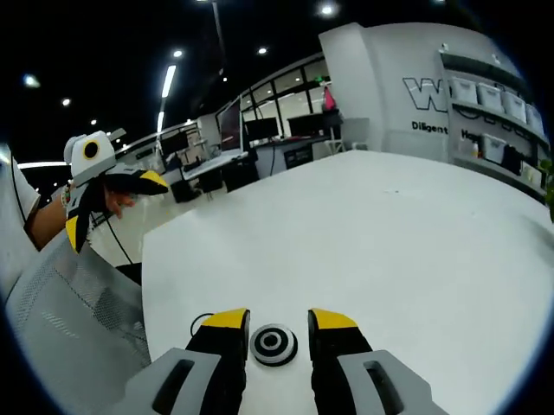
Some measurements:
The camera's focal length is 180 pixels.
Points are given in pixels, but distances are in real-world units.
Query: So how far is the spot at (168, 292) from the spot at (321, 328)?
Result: 26.3 cm
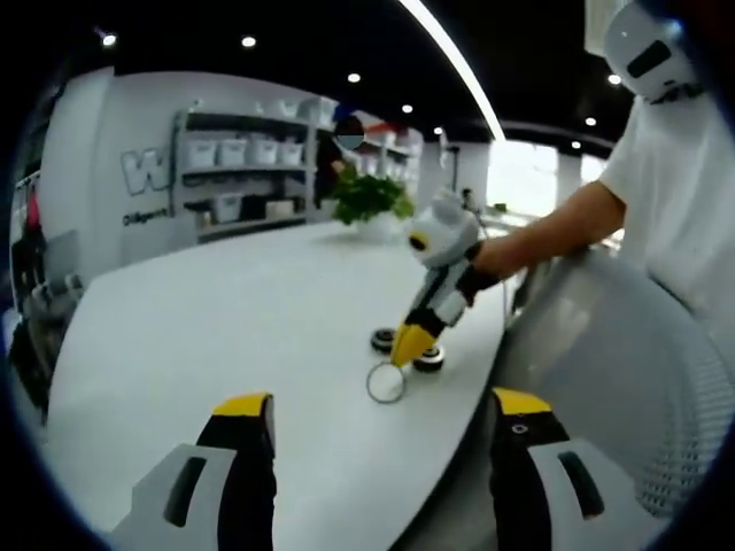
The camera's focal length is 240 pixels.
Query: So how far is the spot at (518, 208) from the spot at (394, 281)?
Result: 492.7 cm
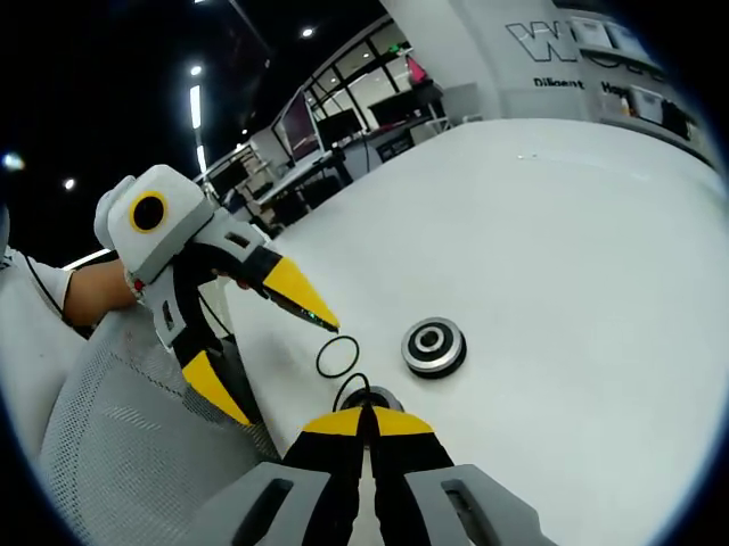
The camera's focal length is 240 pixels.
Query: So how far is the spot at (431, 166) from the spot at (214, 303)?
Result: 309.8 cm
